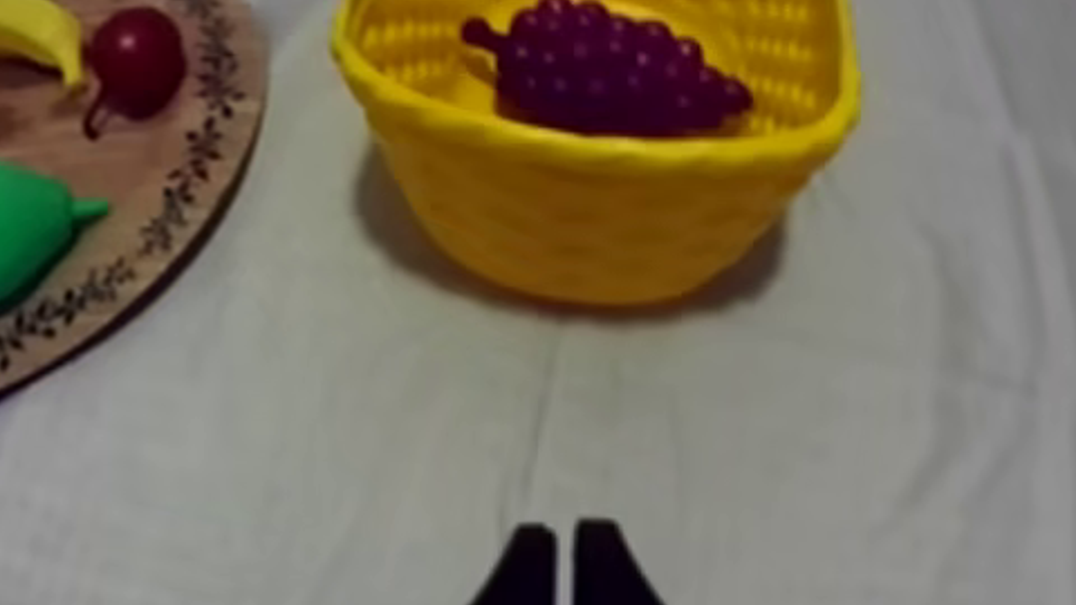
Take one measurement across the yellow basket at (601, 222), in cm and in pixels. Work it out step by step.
Actual size ≈ 15.4 cm
Edge pixels: (368, 116), (855, 116)
Apparent size = 855 - 368 = 487 px
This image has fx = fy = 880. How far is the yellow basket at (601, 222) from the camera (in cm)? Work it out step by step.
Depth = focal length * actual size / apparent size = 880 * 15.4 / 487 = 27.8 cm
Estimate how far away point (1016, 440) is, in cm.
33.9
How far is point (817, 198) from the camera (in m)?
0.39
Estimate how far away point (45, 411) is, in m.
0.29
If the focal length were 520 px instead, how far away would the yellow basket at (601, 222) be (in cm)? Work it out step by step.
Depth = focal length * actual size / apparent size = 520 * 15.4 / 487 = 16.4 cm
